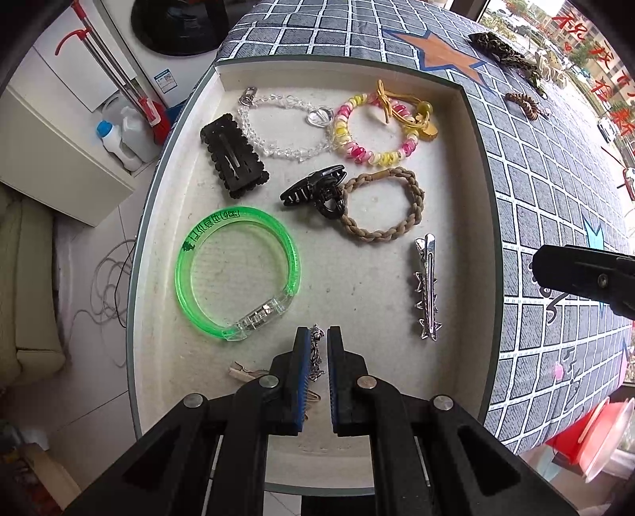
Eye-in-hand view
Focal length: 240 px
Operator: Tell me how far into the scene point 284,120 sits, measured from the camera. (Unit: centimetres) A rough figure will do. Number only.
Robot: 16
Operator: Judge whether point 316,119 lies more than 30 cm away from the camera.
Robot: No
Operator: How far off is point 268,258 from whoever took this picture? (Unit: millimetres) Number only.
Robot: 145
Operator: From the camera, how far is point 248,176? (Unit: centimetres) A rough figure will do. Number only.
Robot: 14
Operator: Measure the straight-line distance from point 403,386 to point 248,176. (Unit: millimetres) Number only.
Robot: 165
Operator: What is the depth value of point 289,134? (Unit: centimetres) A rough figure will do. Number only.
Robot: 16
